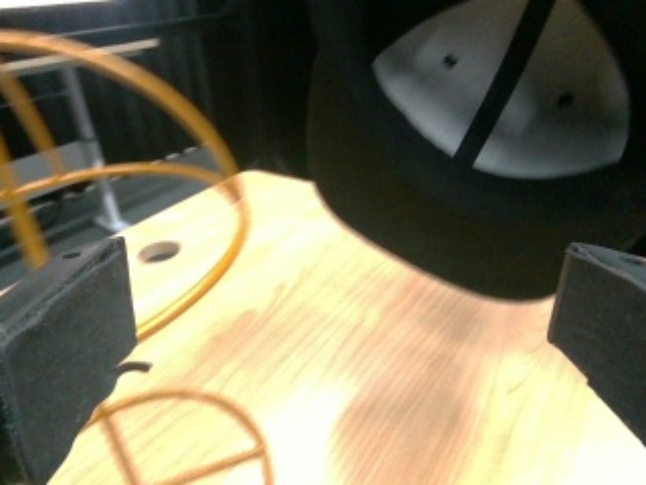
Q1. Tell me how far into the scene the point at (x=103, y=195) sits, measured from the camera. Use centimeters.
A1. Roughly 177.6 centimeters from the viewpoint.

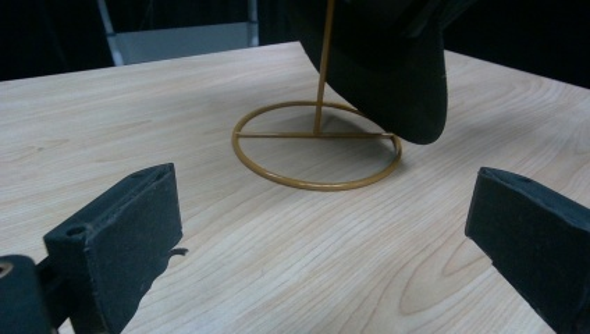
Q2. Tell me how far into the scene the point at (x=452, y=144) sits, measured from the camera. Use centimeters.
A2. Roughly 29.8 centimeters from the viewpoint.

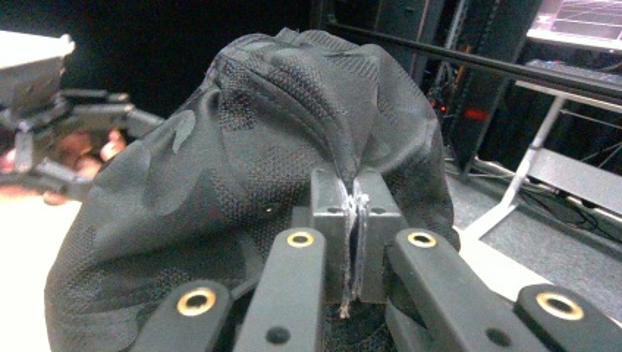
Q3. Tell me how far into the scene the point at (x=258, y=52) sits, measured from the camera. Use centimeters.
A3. Roughly 12.8 centimeters from the viewpoint.

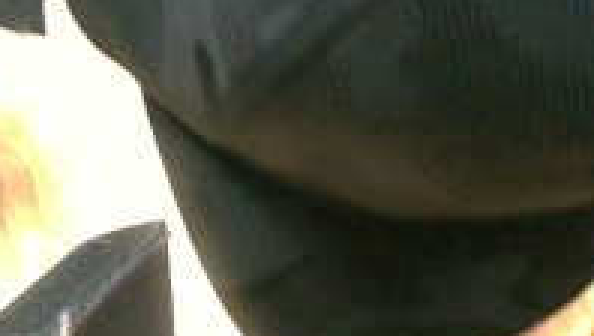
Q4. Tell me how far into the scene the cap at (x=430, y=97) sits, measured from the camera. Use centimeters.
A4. Roughly 12.4 centimeters from the viewpoint.

